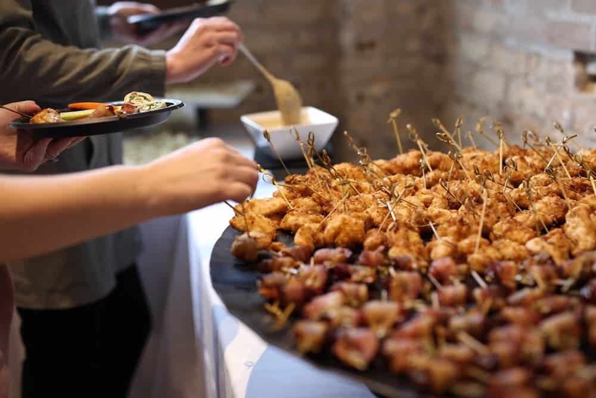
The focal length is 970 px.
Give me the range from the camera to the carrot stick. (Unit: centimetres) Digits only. 127.2
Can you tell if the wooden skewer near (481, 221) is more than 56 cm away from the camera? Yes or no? Yes.
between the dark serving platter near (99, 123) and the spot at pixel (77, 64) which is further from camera spot at pixel (77, 64)
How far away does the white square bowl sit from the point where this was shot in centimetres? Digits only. 155.9
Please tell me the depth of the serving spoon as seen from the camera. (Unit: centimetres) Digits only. 165.4
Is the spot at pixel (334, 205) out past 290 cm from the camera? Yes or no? No.
